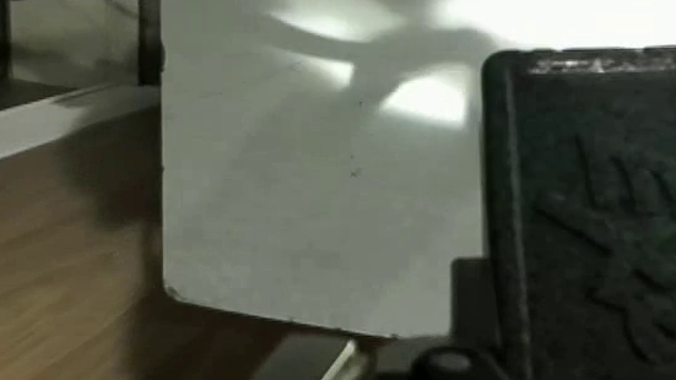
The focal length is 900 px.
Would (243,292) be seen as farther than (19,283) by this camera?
No

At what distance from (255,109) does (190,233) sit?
53mm

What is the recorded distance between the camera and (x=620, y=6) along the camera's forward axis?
259 mm

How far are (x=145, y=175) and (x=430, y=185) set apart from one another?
0.742 meters

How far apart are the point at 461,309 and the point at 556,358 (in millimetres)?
18

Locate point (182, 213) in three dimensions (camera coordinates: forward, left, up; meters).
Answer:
(0.335, 0.055, -0.009)

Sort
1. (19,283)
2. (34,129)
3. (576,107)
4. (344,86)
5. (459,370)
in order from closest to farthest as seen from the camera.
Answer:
(459,370), (576,107), (344,86), (19,283), (34,129)

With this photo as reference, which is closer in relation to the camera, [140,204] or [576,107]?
[576,107]

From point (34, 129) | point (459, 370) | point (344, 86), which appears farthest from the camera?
point (34, 129)

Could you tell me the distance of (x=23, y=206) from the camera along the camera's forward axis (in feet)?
2.898

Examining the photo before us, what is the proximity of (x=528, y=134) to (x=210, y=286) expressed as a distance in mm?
186

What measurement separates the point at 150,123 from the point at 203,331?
2.044ft

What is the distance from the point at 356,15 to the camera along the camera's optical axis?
11.60 inches

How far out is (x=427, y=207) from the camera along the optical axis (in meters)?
0.297

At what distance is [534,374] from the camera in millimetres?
143

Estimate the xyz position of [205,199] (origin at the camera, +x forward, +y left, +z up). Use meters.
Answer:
(0.330, 0.046, -0.003)

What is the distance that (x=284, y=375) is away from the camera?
0.119 meters

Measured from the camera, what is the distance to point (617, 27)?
26.0cm

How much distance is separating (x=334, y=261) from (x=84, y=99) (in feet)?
3.566

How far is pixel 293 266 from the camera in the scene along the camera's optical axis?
1.050ft

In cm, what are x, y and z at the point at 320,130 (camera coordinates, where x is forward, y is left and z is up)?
(30.8, 0.5, 2.0)

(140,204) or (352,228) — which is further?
(140,204)

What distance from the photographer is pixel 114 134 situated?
116.2cm
